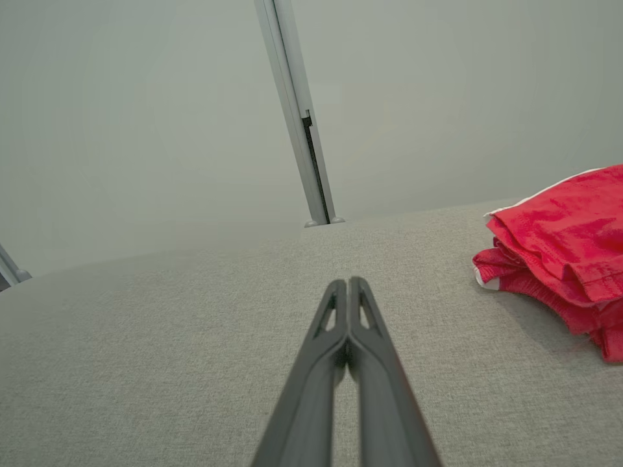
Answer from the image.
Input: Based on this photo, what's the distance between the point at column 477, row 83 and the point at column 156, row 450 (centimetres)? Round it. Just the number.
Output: 78
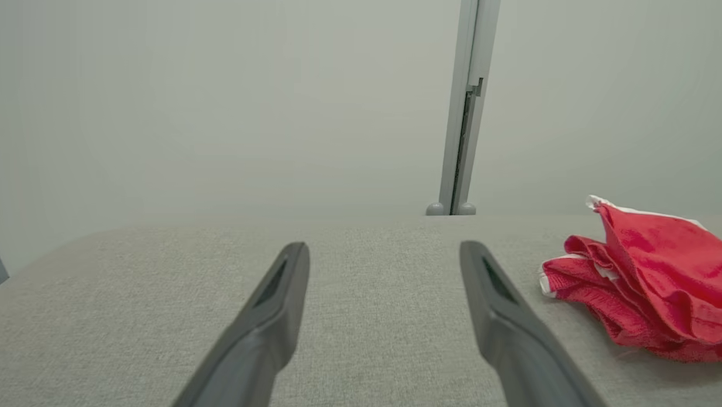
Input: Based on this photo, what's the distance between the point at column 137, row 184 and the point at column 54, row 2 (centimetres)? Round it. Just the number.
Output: 32
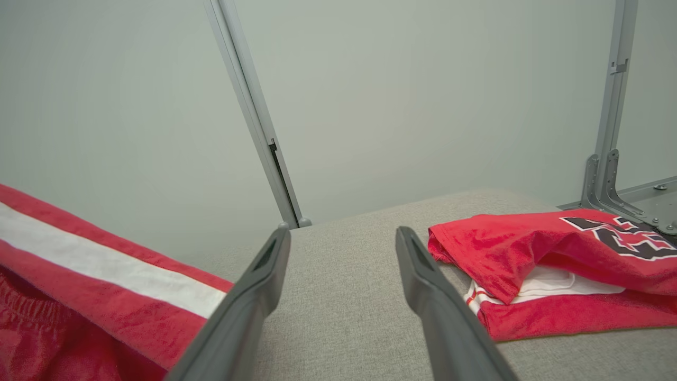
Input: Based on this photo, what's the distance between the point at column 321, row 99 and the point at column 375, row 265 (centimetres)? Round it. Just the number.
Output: 53
